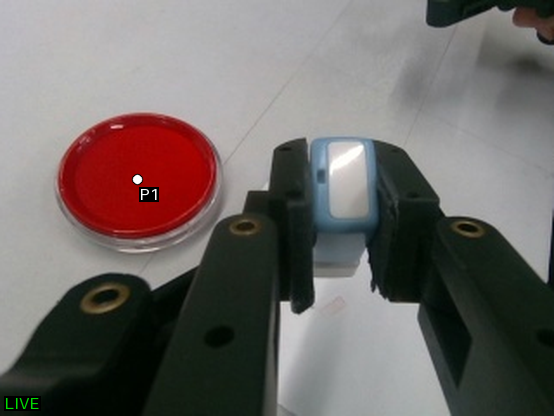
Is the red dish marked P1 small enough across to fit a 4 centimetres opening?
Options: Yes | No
No
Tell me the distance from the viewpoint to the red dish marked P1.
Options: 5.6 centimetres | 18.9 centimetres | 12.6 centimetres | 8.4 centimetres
18.9 centimetres
